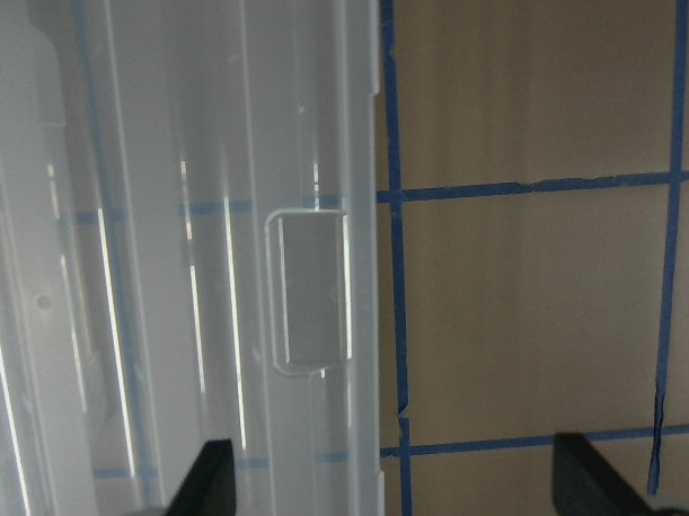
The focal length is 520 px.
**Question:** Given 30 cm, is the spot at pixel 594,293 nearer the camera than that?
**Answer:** No.

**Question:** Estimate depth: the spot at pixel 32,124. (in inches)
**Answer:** ~15 in.

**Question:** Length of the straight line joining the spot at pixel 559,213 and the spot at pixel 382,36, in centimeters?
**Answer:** ~21 cm.

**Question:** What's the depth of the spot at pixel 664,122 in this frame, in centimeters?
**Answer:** ~43 cm.

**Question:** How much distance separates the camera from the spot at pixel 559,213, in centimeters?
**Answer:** ~45 cm.

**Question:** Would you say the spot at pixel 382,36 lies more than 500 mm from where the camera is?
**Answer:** No.

